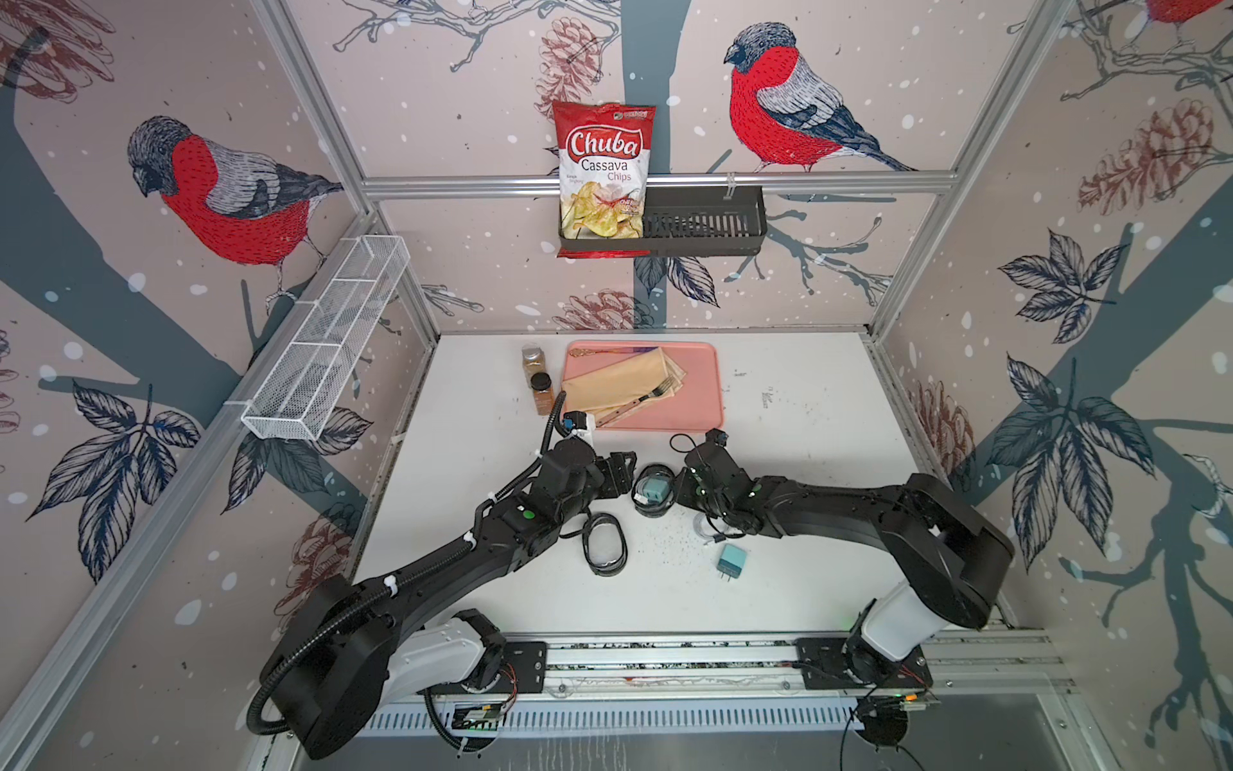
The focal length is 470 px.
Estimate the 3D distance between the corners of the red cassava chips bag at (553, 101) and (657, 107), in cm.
18.6
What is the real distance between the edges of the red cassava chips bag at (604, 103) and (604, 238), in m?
0.230
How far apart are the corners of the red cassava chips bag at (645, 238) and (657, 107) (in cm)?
22.7
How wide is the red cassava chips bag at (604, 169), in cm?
17.5
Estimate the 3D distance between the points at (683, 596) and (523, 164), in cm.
87.8
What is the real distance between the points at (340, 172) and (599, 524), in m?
0.840
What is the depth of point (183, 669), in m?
0.589
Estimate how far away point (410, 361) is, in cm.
119.0
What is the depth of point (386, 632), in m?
0.417
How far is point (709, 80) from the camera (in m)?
0.840
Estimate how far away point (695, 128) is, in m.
0.898
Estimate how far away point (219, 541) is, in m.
0.647
